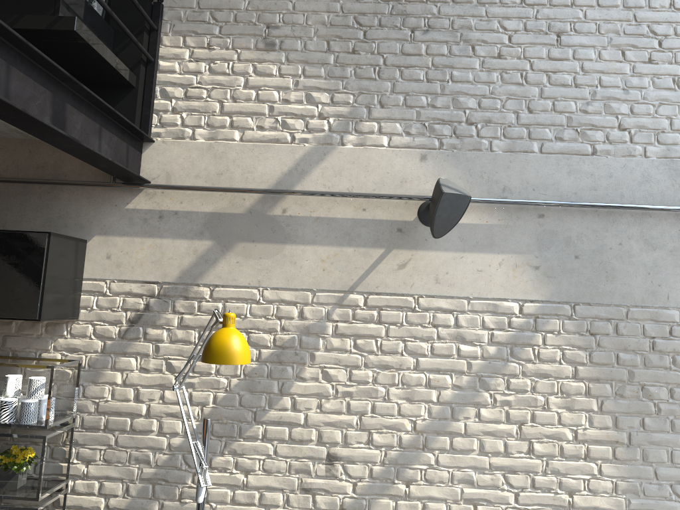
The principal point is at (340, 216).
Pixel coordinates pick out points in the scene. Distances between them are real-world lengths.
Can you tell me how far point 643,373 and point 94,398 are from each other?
282cm

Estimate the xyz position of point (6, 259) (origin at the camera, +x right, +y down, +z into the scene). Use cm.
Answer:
(-158, 20, 278)

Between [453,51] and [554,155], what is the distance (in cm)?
79

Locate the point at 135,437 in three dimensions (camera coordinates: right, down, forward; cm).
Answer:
(-105, 113, 302)

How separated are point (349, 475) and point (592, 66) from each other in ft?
8.25

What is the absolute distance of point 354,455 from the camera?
2966 mm

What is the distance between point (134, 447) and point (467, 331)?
5.95ft

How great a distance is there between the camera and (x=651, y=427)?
9.64 feet

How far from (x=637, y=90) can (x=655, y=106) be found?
0.12m

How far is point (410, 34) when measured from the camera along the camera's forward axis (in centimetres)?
328

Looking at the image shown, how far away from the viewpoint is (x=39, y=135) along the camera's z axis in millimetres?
2292

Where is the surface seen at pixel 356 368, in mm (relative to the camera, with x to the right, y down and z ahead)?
(88, 782, 3037)

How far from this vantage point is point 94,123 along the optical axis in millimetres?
2655

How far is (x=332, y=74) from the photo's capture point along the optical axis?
3260 mm

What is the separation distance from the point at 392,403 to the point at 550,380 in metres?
0.81

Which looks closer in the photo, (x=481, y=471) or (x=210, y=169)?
(x=481, y=471)

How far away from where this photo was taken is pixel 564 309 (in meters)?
3.04

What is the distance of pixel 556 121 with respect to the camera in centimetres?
318

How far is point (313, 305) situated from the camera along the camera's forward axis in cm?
309
